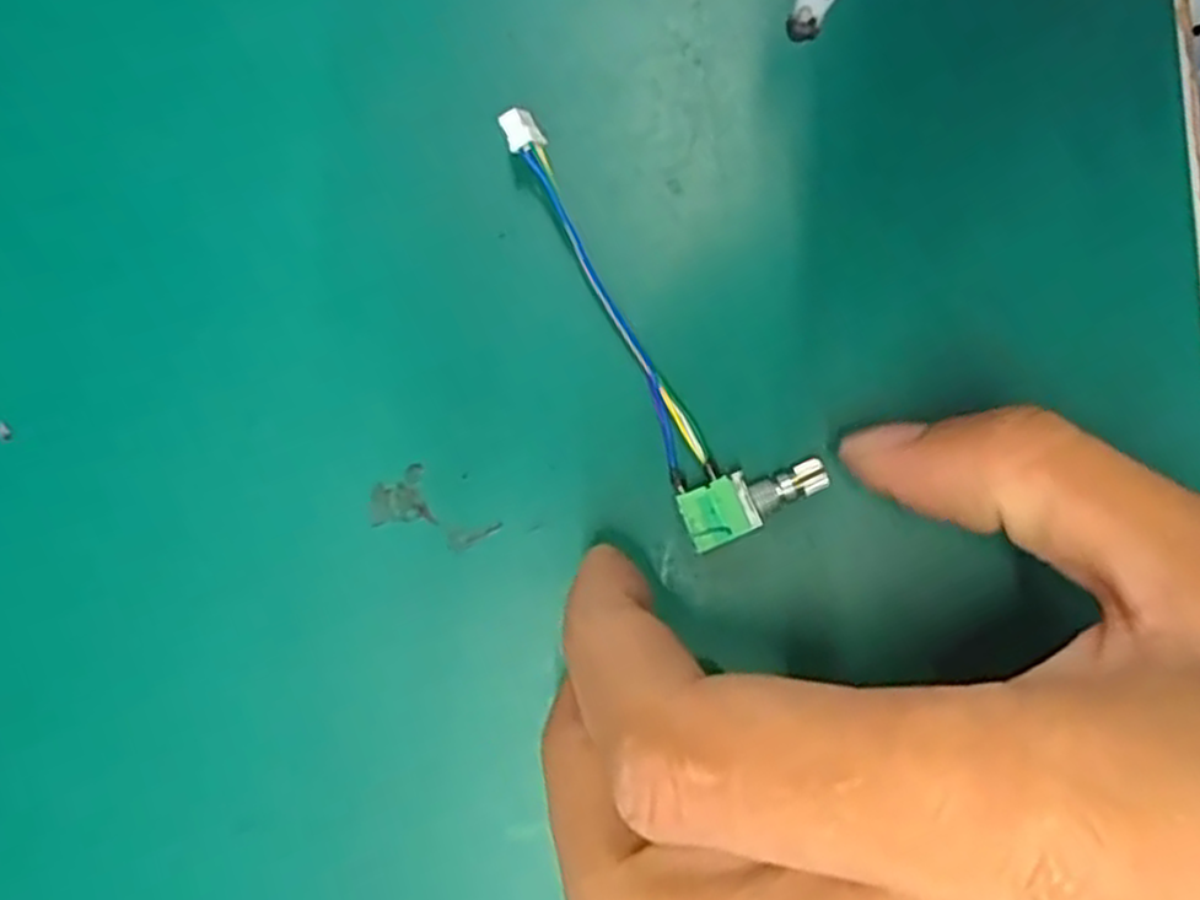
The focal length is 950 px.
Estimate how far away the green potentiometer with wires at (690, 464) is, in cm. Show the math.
Edge pixels: (524, 108), (742, 540)
Real size ~ 9.6 cm
Size in the image = sqrt((742 - 524)**2 + (540 - 108)**2) = 484 px
Depth = focal length * real size / size in the image = 950 * 9.6 / 484 = 18.8 cm
